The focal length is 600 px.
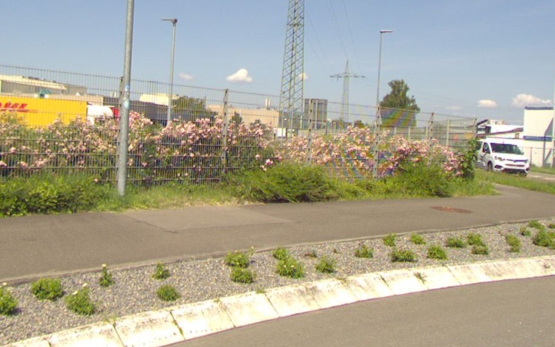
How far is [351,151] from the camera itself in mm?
16083

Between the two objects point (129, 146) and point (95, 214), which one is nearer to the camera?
point (95, 214)

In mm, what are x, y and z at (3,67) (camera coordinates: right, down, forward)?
(-3865, -1432, 7988)

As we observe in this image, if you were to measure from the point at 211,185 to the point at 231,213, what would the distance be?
2152 mm

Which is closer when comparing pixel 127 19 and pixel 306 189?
pixel 127 19

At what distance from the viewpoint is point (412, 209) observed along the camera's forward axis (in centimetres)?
1160

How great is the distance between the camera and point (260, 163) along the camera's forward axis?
39.4ft

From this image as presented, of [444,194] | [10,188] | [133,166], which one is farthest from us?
[444,194]

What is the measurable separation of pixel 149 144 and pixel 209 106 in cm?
129

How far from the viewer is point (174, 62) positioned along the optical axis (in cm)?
1965

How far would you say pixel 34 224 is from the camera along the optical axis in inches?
275

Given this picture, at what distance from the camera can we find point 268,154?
12235 millimetres

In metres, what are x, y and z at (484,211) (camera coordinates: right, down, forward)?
(3.73, 0.65, 12.08)

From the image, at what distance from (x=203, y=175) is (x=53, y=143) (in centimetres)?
302

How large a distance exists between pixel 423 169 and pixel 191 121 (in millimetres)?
6715

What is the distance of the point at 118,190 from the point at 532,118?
59.0m

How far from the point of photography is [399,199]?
1317 cm

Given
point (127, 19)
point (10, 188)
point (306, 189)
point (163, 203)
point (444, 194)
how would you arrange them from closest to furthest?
point (10, 188) < point (127, 19) < point (163, 203) < point (306, 189) < point (444, 194)

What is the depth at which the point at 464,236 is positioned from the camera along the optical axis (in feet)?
30.9

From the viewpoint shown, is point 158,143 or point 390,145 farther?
point 390,145

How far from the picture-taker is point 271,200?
36.4ft

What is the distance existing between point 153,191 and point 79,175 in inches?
54.1

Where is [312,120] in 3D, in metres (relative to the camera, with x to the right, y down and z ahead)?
(0.71, -1.09, 13.19)
